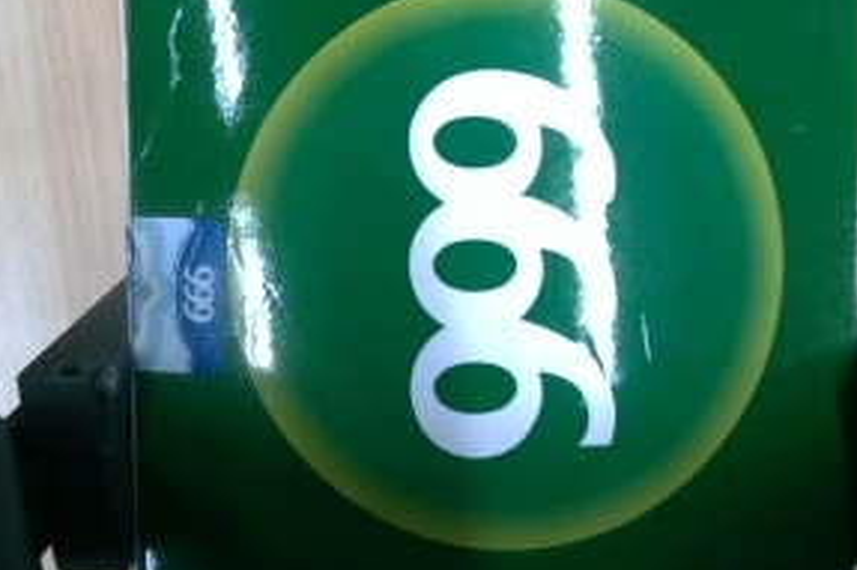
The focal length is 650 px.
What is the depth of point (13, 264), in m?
0.265
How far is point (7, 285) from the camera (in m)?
0.264
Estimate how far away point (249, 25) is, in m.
0.055
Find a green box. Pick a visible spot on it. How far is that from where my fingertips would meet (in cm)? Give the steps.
Where the fingertips would meet: at (468, 285), depth ≈ 11.2 cm
Green box: at (494, 96), depth ≈ 5.5 cm
Forward = object depth − fingertip depth = 5.5 − 11.2 = -5.7 cm
Right of the fingertips ≈ -0.2 cm
Down from the fingertips ≈ -1.9 cm
Total distance = √(forward² + right² + down²) = √((-5.7)² + (-0.2)² + (-1.9)²) = 6.0 cm
